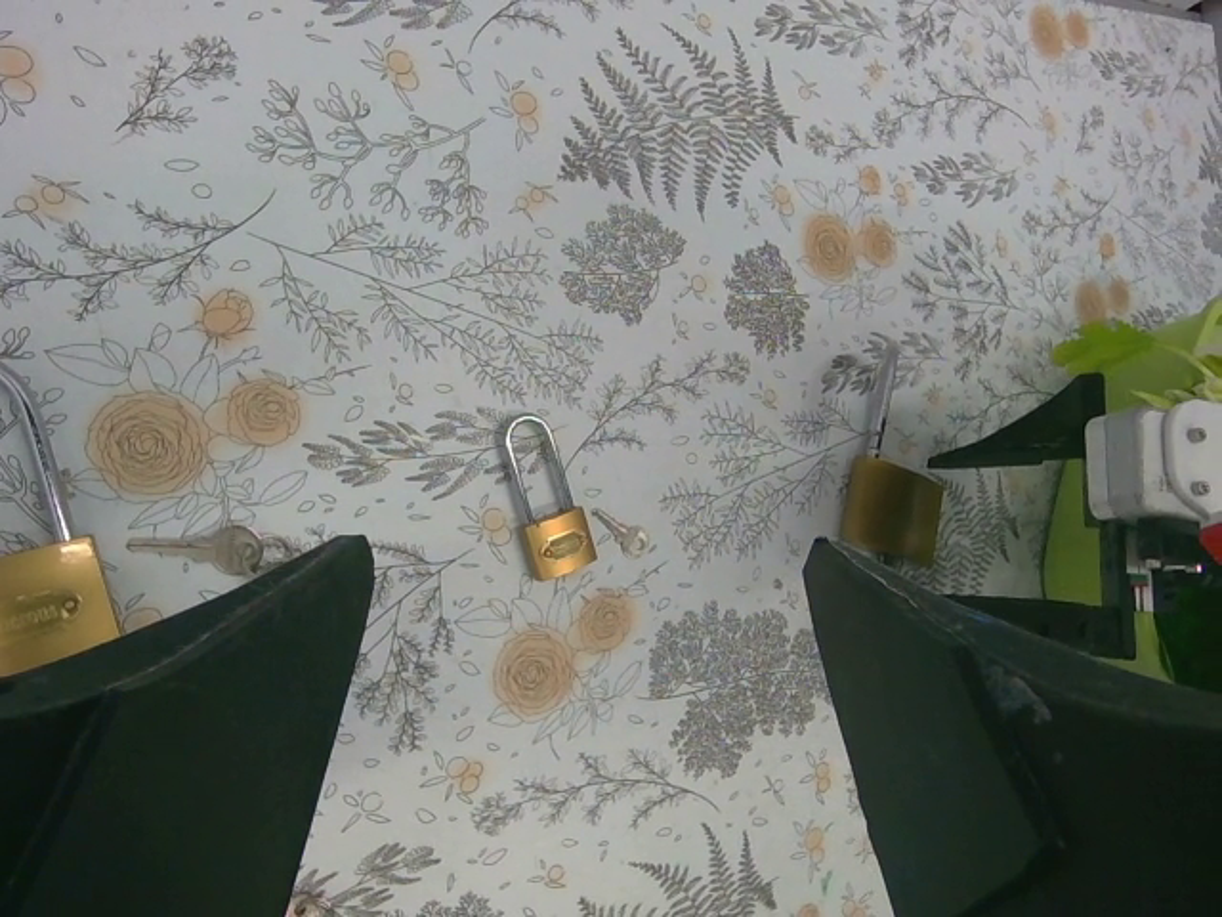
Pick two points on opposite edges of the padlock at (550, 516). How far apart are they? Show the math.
Actual span ~ 7.4 cm
Endpoints: (522, 415), (567, 573)
Apparent span = sqrt((567 - 522)**2 + (573 - 415)**2) = 164 px
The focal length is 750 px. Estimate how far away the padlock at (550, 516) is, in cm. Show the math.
Distance from the camera = focal length * actual span / apparent span = 750 * 7.4 / 164 = 33.8 cm
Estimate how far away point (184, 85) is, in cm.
28.3
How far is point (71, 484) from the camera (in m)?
0.262
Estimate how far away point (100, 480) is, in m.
0.265
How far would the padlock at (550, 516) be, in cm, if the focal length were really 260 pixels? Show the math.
Distance from the camera = focal length * actual span / apparent span = 260 * 7.4 / 164 = 11.7 cm
